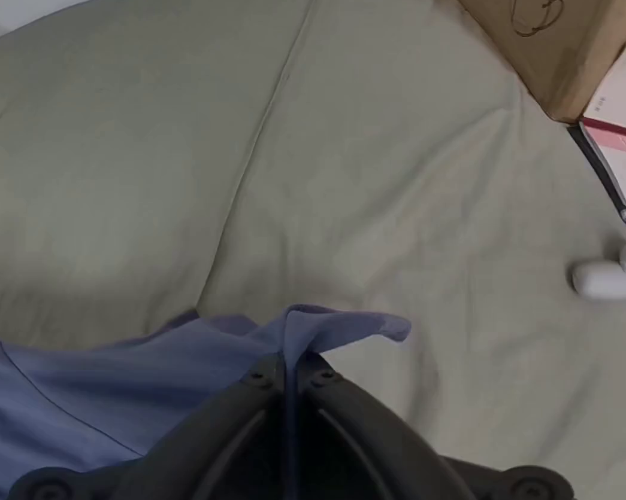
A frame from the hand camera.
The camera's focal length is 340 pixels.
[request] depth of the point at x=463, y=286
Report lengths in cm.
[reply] Maybe 26.9 cm.
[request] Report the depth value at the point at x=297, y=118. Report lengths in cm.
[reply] The camera is 35.0 cm from the point at x=297, y=118.
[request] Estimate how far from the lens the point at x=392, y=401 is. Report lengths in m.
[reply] I'd say 0.229 m.
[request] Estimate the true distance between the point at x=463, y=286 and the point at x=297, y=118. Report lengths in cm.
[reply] Roughly 23.9 cm in a straight line.
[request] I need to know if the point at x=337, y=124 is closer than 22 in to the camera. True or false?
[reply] True
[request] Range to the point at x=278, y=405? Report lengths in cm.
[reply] Approximately 8.4 cm.
